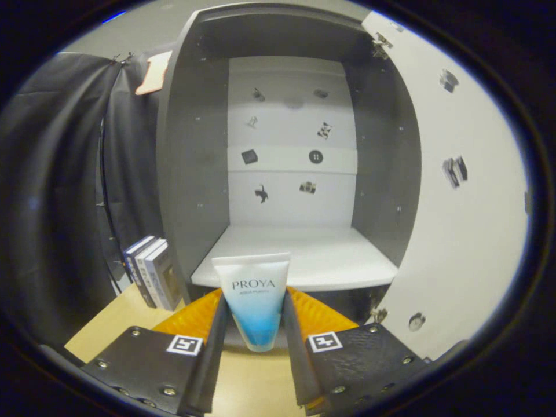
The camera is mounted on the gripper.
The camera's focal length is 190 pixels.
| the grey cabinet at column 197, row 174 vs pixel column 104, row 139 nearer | the grey cabinet at column 197, row 174 |
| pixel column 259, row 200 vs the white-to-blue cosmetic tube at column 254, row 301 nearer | the white-to-blue cosmetic tube at column 254, row 301 |
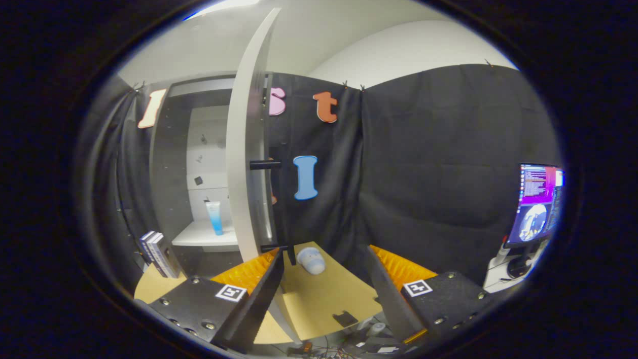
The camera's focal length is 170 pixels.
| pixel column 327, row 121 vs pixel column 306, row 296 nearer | pixel column 306, row 296 |
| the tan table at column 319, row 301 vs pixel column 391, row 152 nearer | the tan table at column 319, row 301 |
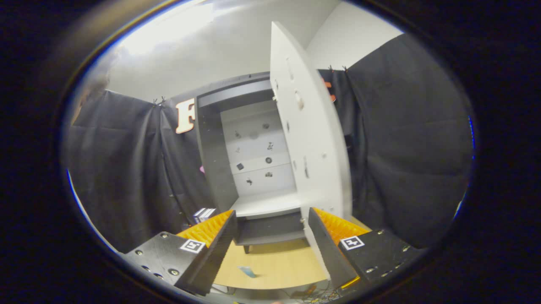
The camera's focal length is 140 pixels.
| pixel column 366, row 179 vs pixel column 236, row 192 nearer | pixel column 236, row 192 |
